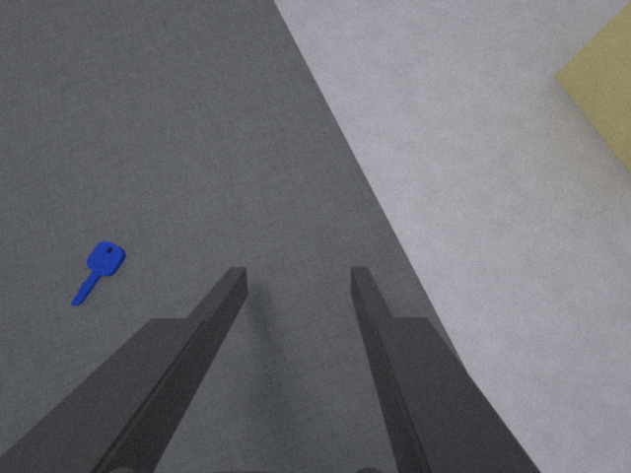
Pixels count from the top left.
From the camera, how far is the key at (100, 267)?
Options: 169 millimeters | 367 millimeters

169 millimeters

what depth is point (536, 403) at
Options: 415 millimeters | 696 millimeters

696 millimeters

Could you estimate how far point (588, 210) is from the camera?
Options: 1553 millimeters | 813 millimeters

813 millimeters

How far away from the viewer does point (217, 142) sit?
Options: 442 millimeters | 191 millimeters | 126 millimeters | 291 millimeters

191 millimeters

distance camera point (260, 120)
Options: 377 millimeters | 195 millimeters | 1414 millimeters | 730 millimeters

195 millimeters

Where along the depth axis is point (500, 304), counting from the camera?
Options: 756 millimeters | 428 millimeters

756 millimeters

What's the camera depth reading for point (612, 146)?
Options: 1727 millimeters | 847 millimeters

847 millimeters

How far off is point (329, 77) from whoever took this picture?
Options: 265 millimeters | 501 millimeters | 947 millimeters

947 millimeters

